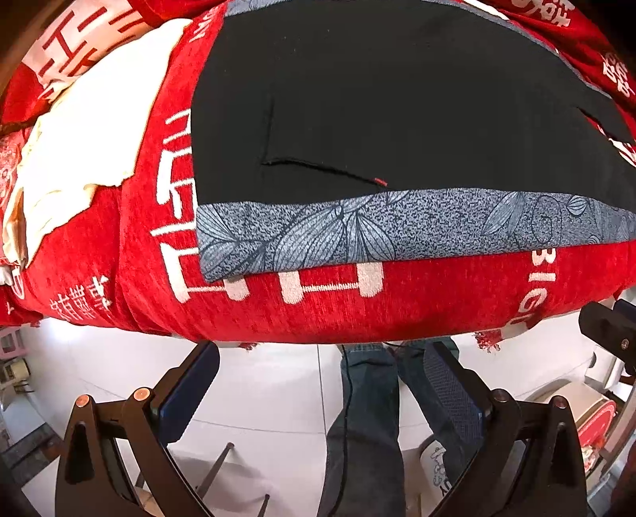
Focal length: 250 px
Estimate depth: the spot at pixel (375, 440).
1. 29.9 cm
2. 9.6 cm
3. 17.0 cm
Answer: 1
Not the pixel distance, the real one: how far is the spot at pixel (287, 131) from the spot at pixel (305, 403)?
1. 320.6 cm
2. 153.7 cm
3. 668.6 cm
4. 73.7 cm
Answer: 4
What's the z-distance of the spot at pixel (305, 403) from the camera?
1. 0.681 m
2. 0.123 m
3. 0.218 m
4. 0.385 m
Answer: 1
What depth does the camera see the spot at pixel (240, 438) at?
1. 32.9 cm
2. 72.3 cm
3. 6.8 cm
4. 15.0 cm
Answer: 2
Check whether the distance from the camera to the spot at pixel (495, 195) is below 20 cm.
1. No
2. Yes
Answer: 2
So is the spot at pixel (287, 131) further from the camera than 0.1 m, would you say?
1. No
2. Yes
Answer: 2
